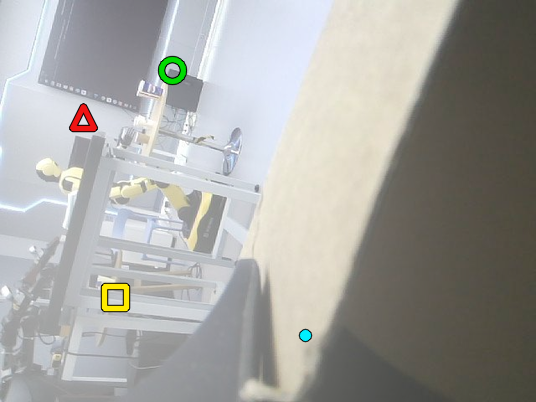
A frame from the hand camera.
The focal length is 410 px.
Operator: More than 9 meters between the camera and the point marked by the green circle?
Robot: No.
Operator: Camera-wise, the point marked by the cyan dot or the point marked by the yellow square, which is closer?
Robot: The point marked by the cyan dot.
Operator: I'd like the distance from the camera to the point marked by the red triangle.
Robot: 5.49 meters.
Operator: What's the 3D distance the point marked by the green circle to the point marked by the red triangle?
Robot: 1.32 meters.
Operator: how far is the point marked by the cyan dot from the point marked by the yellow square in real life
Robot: 2.04 meters.
